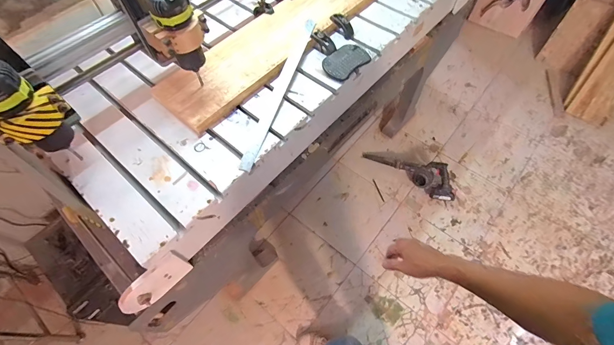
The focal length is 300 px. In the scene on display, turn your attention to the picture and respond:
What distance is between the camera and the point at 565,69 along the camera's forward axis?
1789mm

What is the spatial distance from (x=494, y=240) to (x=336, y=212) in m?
0.74

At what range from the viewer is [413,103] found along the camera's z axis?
1676mm

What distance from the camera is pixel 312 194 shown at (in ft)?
5.02

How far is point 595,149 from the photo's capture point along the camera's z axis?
157.9cm

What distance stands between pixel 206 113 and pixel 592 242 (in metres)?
1.73

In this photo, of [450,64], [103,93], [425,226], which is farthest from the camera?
[450,64]

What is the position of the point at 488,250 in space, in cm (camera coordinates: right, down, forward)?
(83.0, 35.8, 136.9)

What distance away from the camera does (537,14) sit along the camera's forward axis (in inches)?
73.25

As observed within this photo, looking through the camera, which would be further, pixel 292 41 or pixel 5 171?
pixel 5 171

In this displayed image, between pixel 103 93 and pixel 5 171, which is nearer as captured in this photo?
pixel 103 93

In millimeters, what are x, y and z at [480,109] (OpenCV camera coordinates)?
(1001, -363, 1736)

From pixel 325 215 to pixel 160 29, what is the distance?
106.1cm

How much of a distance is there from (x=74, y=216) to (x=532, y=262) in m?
1.70

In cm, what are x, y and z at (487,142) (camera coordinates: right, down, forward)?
(98.2, -16.1, 164.0)

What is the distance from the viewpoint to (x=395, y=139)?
66.40 inches

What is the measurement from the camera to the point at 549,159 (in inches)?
62.18

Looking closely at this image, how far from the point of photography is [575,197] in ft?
4.82

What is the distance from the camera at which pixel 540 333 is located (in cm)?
41.5

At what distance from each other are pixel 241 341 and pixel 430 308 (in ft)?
2.62

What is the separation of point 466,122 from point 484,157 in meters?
0.22

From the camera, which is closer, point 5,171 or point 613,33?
point 5,171

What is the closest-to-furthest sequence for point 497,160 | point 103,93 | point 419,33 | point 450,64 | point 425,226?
point 103,93 < point 419,33 < point 425,226 < point 497,160 < point 450,64
